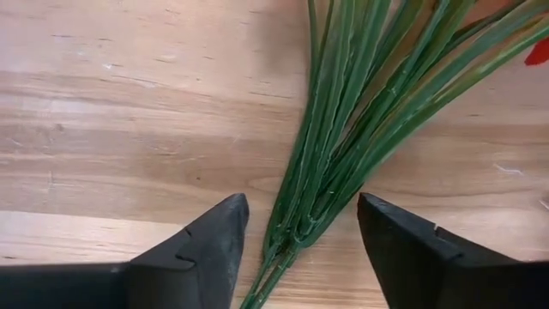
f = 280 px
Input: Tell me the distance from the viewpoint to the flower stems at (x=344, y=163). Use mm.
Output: about 97 millimetres
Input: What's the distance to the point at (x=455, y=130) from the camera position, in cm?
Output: about 11.1 centimetres
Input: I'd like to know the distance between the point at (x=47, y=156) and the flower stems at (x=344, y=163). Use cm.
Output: about 10.8 centimetres
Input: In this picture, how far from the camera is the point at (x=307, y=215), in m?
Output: about 0.100 metres
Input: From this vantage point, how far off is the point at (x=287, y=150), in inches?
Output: about 4.2 inches
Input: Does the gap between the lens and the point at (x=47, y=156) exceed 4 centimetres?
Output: yes
